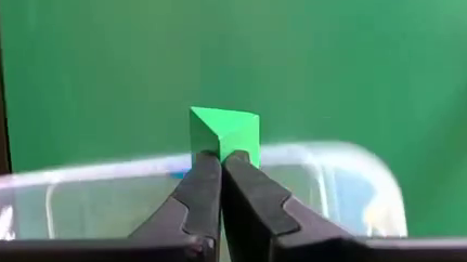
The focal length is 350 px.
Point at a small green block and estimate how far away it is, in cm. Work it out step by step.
Location: (223, 130)
Edge pixels: (190, 133), (259, 138)
Size in pixels = √((259 - 190)² + (138 - 133)²) = 69 px
True size ≈ 2.3 cm
Distance = focal length · true size / size in pixels = 350 · 2.3 / 69 = 11.7 cm
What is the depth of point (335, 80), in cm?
21.2
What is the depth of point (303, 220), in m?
0.064
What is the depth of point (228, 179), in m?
0.086
